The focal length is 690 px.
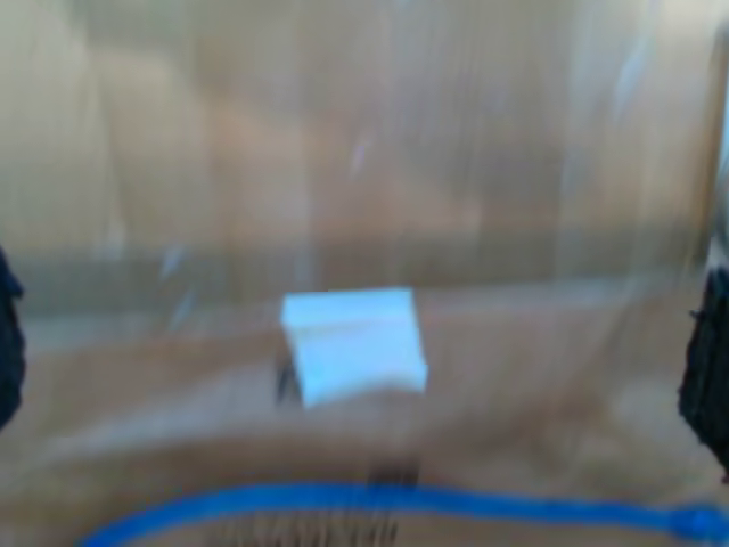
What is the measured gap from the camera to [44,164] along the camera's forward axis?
0.936 ft

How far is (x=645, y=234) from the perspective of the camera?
0.35 metres

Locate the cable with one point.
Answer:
(376, 501)

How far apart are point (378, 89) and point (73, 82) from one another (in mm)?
122

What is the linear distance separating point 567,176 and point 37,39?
233 millimetres

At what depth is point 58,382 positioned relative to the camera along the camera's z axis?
313 millimetres

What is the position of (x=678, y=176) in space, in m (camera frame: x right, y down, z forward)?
(0.148, -0.046, 0.338)

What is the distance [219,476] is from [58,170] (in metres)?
0.16

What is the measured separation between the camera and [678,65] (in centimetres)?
31.6

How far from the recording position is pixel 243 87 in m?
0.29

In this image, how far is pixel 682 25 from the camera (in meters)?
0.31

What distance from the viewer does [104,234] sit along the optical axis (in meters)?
0.30

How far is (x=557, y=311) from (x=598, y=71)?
0.11 metres

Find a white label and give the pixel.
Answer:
(352, 343)

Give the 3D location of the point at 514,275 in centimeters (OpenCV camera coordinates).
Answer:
(6.9, 0.2, 34.1)

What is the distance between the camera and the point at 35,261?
30.0cm
